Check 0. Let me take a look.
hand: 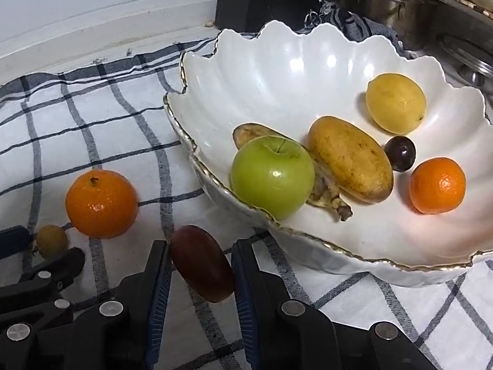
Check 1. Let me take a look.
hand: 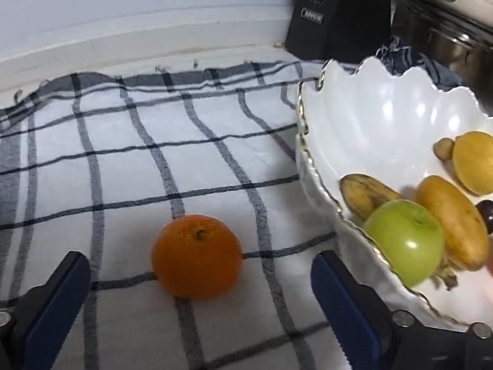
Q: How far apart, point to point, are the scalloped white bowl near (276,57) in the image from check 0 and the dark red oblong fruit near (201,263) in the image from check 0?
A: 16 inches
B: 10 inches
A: B
